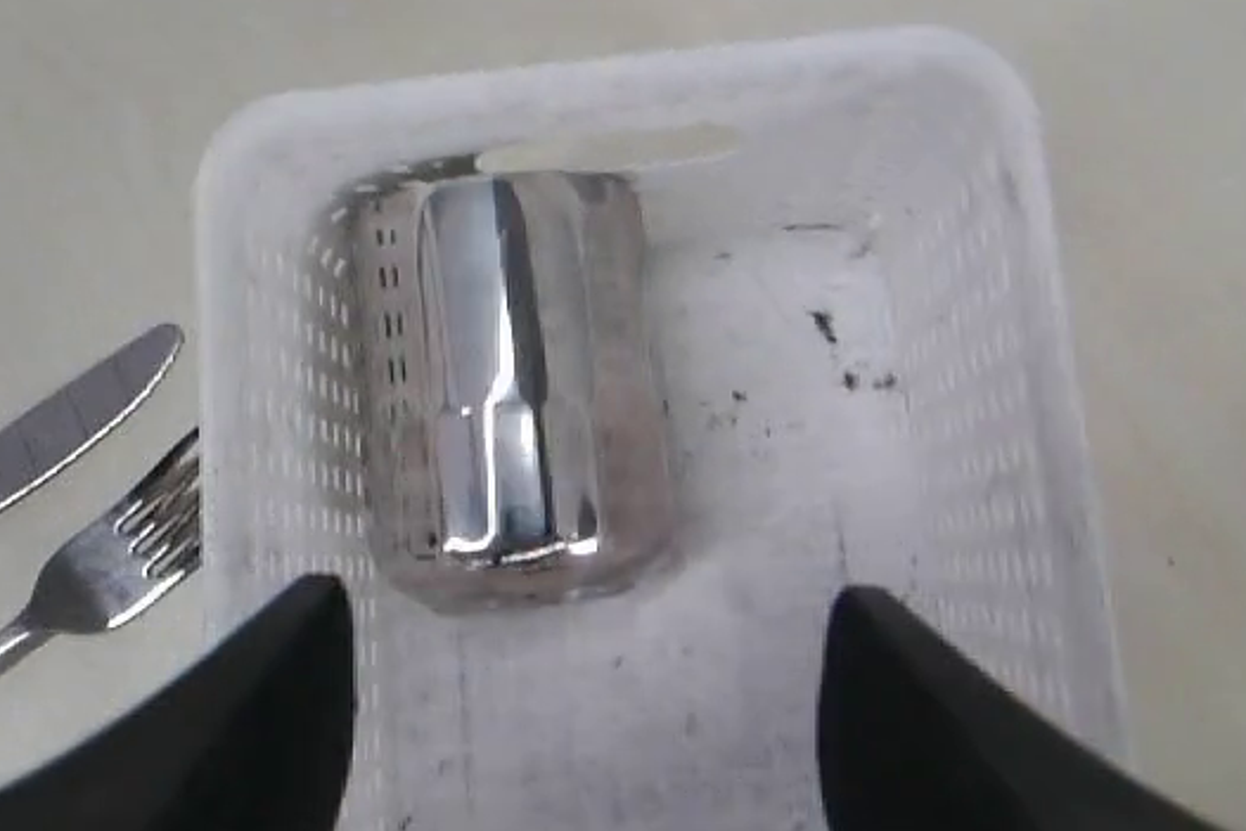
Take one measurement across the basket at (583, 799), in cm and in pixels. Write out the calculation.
Physical size ≈ 14.6 cm
Edges: (206, 578), (1087, 482)
Size in the image = √((1087 − 206)² + (578 − 482)²) = 886 px
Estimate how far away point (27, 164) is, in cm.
31.0
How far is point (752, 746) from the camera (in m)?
0.269
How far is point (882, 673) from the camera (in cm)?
9.9
